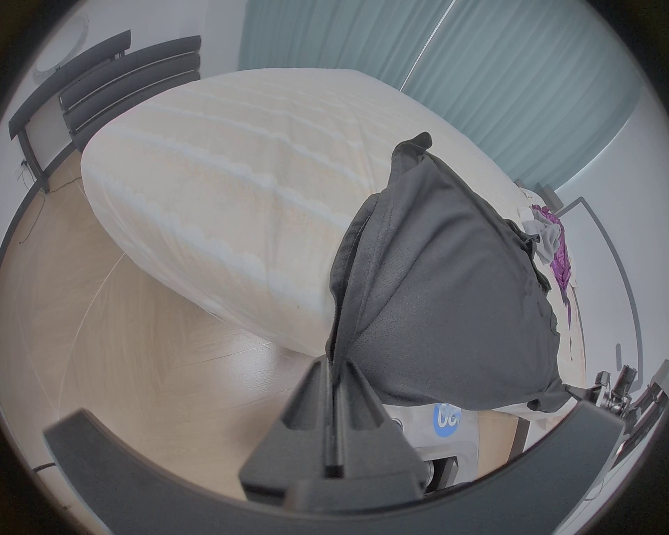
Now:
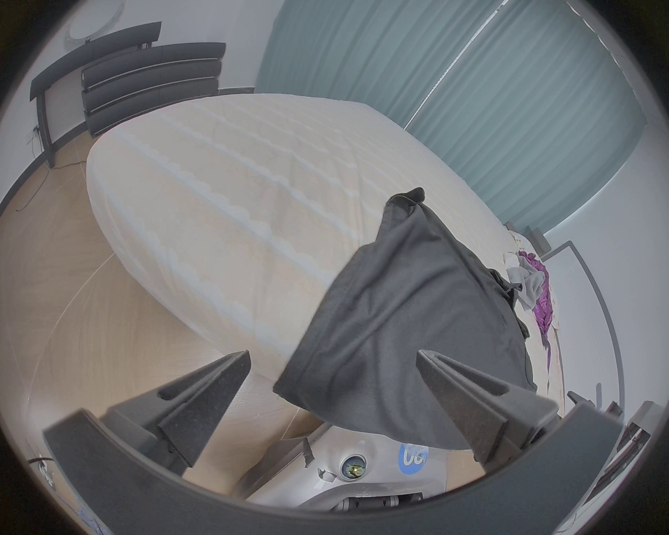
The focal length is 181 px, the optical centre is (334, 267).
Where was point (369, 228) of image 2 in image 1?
[379, 176]
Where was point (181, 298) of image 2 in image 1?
[188, 264]
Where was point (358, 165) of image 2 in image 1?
[357, 121]
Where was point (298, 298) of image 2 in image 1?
[313, 244]
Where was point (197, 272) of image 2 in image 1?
[202, 230]
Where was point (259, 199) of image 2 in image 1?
[260, 154]
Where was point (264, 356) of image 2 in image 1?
[282, 312]
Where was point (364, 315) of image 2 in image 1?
[387, 257]
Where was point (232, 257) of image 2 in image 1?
[238, 210]
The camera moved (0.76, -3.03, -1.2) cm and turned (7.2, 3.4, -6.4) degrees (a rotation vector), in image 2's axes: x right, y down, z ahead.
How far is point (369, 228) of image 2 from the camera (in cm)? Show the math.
Same point in image 1: (379, 176)
Lens distortion: too large to triangulate
Depth by eye ≈ 24.7 cm
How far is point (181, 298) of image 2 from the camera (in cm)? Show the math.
Same point in image 1: (188, 264)
Lens distortion: too large to triangulate
Depth by eye ≈ 13.9 cm
